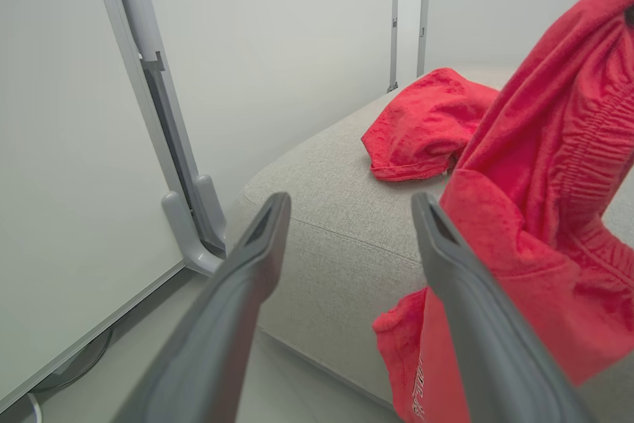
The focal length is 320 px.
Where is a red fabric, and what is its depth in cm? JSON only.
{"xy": [413, 140], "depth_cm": 37.0}
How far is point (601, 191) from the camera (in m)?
0.13
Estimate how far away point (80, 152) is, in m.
0.49
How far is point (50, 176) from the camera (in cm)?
46.4
